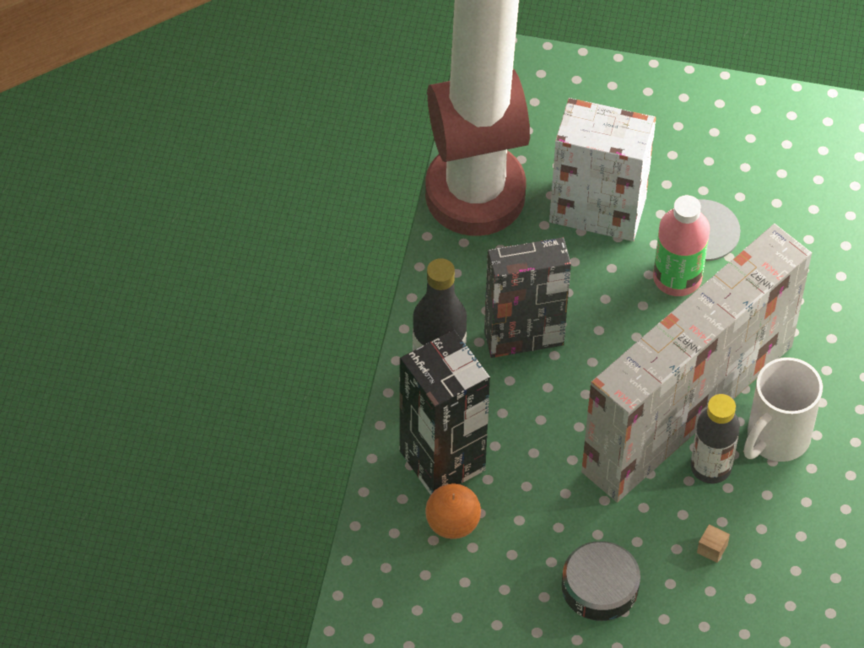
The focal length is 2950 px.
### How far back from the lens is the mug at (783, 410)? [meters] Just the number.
3.26

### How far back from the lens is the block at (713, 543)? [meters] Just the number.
3.26

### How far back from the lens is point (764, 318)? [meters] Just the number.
3.29

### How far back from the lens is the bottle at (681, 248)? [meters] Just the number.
3.38

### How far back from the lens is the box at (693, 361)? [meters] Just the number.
3.20

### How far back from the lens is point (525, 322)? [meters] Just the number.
3.37

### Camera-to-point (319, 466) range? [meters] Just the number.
4.17

